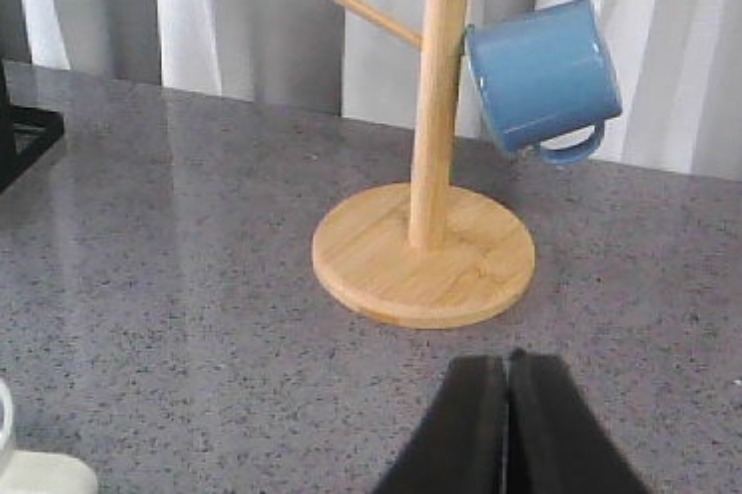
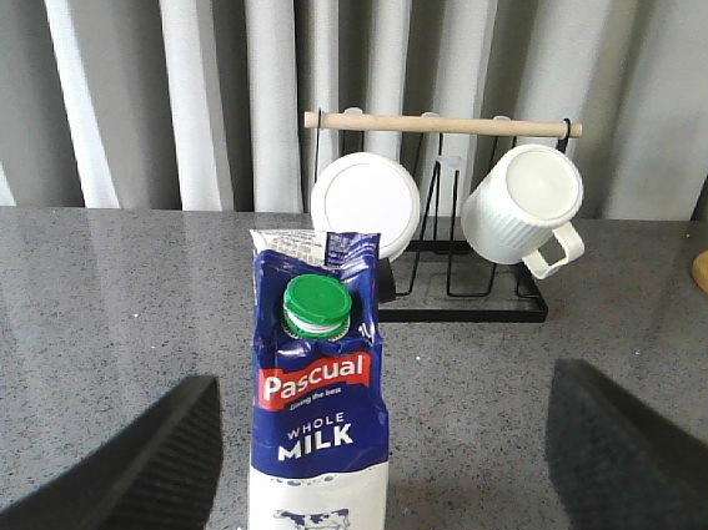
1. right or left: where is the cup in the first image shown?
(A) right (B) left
A
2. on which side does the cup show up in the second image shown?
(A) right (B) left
A
